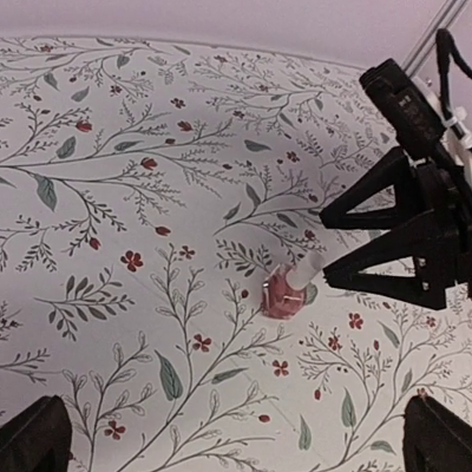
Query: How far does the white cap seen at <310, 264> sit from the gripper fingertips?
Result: about 19.9 cm
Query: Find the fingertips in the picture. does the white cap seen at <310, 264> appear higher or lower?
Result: higher
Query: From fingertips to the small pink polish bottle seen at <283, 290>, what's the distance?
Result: about 20.0 cm
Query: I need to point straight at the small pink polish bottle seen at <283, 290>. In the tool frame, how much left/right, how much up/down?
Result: 3.5 cm to the right and 8.4 cm down
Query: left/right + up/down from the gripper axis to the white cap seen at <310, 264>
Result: 5.4 cm to the right and 6.3 cm down
